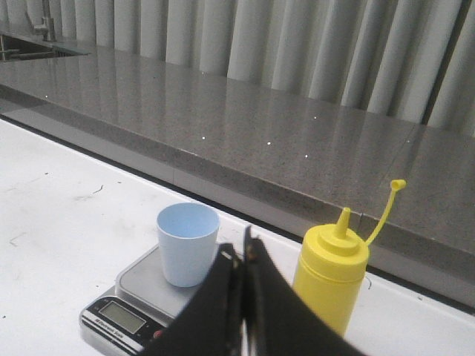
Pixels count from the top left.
Someone wants to drag the scale at (130, 315) to the yellow bottle at (334, 257). Do they drag it right or left in the picture?
1: right
2: left
1
From the camera's view, to reach the yellow bottle at (334, 257), which way must the cup at (188, 225) travel horizontally?
1: left
2: right
2
Toward the cup at (188, 225), does the scale at (130, 315) need to move up or down in the image?
1: up
2: down
1
